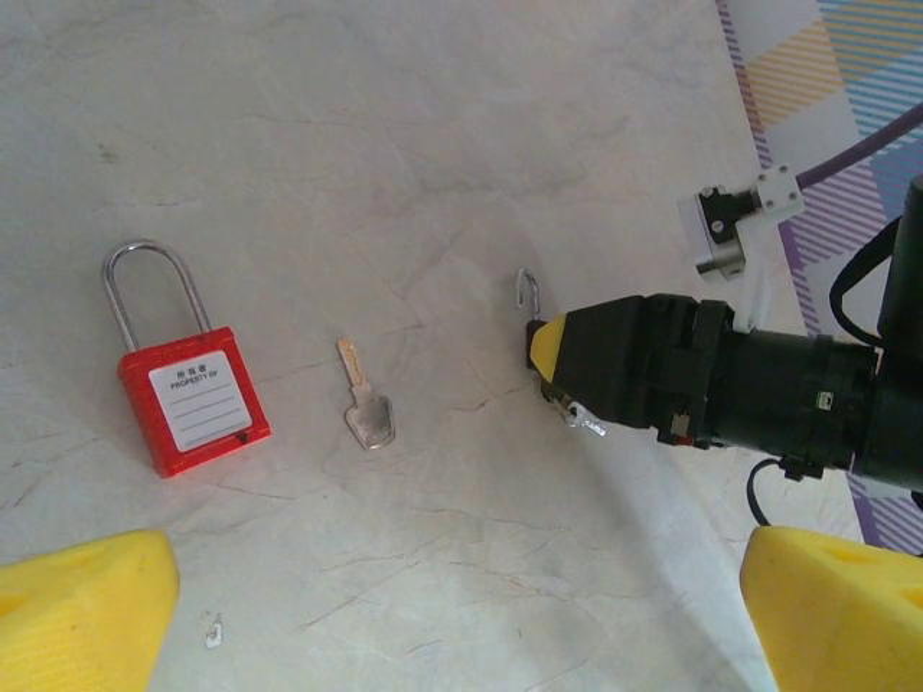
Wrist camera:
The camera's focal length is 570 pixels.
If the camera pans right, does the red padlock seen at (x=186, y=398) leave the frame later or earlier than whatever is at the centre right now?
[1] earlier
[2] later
[1]
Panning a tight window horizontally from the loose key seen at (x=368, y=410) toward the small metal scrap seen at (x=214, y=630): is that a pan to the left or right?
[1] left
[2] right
[1]
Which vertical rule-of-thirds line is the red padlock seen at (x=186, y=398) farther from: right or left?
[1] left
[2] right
[2]
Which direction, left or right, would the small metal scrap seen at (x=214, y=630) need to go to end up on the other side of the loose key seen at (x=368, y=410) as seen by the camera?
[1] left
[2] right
[2]
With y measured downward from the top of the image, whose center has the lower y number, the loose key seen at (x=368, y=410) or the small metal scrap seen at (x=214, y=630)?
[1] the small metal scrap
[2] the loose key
[2]
